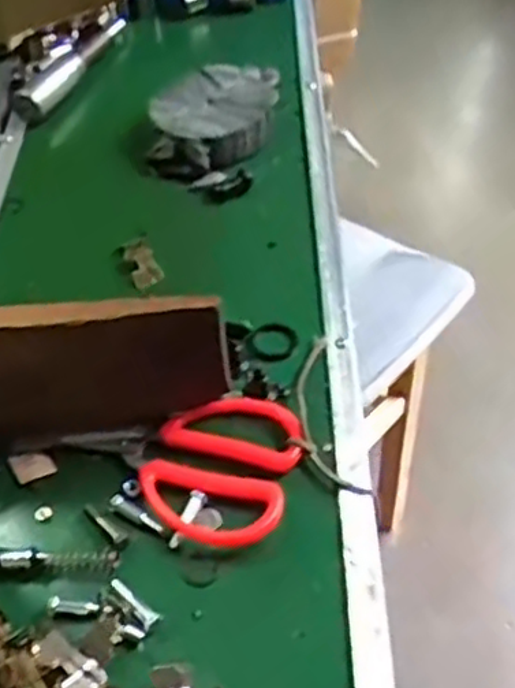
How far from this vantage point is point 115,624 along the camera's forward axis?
1.316 ft

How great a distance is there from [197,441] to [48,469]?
89mm

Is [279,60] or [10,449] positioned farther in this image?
[279,60]

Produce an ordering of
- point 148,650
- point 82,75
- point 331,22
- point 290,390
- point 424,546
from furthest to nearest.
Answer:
point 331,22 → point 424,546 → point 82,75 → point 290,390 → point 148,650

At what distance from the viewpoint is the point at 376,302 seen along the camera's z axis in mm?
885

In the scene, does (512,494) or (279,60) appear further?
(512,494)

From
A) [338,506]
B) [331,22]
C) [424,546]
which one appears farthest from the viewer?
[331,22]

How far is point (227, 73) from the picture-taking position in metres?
0.732

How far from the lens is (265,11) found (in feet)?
2.897

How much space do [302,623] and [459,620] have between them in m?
0.837

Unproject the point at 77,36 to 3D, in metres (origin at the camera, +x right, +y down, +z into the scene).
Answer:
(-0.179, -0.304, 0.829)

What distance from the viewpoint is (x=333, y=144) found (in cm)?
202.7

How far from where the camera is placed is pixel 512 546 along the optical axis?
1236mm

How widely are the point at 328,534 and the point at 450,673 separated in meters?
0.808

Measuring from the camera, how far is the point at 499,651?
3.734 feet

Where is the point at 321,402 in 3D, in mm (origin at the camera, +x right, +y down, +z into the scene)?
(38, 36, 499)

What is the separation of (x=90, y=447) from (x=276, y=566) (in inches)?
5.21

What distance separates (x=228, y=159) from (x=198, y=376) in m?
0.265

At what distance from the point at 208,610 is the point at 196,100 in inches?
17.64

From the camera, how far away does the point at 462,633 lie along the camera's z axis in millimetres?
1152

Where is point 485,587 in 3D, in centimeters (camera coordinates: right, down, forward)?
(32.5, 34.8, 118.4)

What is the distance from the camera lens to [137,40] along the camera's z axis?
899 millimetres
